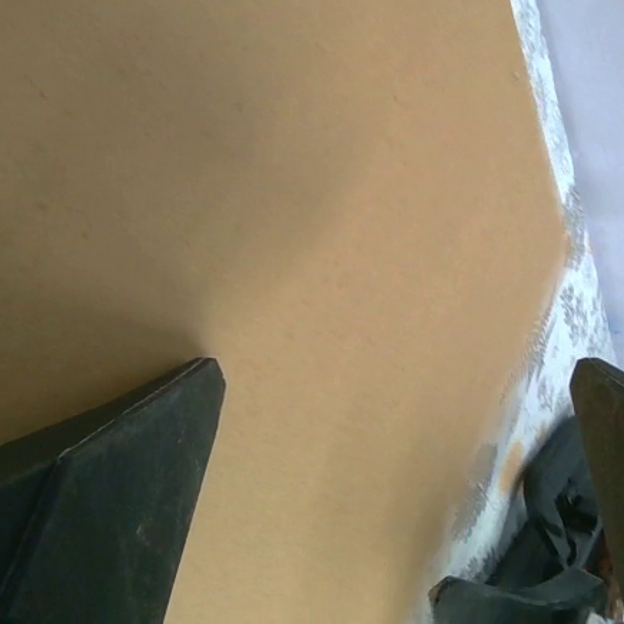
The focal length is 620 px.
Input: Should the end effector go left or right so it's aligned with the board near <155, 152>?
Output: Left.
Input: how much further does the gripper need to advance to be level with the board near <155, 152>
Measure in centimetres.
Output: About 2.4 cm.
